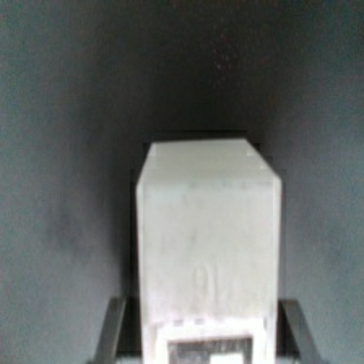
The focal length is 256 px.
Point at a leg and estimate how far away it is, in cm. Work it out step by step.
Pixel: (205, 228)
Edges: (139, 250), (278, 250)
Apparent span = 278 - 139 = 139 px
Physical span ≈ 3.0 cm
Depth = focal length × physical span / apparent span = 256 × 3.0 / 139 = 5.5 cm
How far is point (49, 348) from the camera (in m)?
0.087
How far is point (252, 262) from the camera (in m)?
0.056
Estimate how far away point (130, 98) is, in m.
0.080
